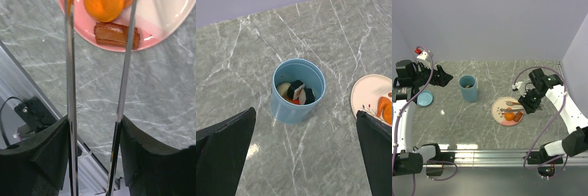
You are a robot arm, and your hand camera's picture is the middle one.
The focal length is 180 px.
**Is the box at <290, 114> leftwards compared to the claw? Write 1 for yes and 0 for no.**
1

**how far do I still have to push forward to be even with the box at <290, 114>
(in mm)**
131

